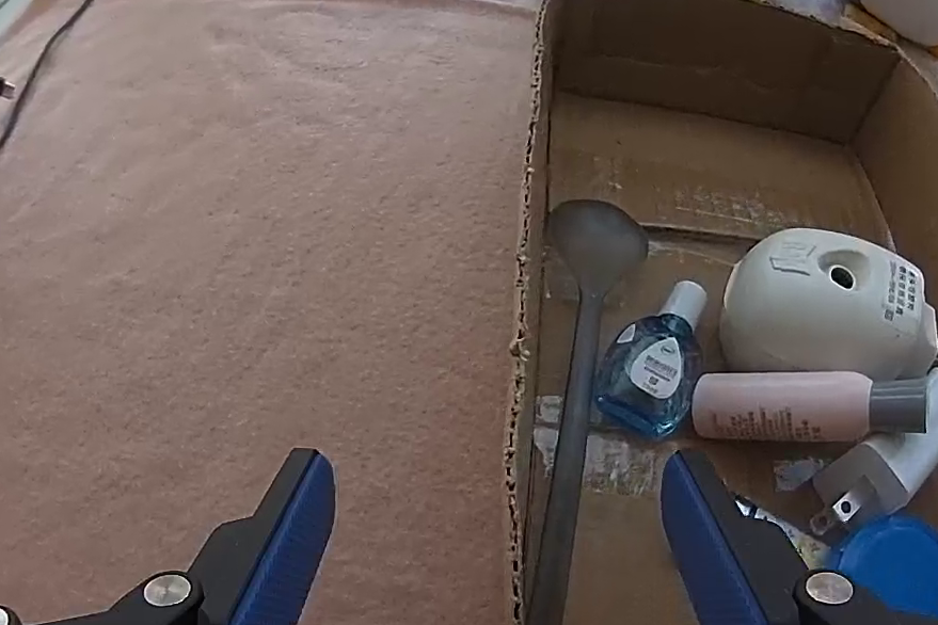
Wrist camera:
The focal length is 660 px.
Question: If you read the photo like a line of English text, does the blue lid come before or after the middle?
Answer: after

Question: Suppose the lens faces south horizontally: is the blue lid more to the west or east of the image centre?
Answer: west

Question: Turn the image a quarter turn counterclockwise. Which of the pink bottle at [833, 405] or the blue lid would then be further right?
Answer: the blue lid

Question: After a vertical flip of this frame, where would the blue bottle at [650, 371] appear: right or left?
Answer: right

Question: Which side of the cardboard box at [733, 121] would you tap to send it toward the middle of the picture, left or right?
Answer: right

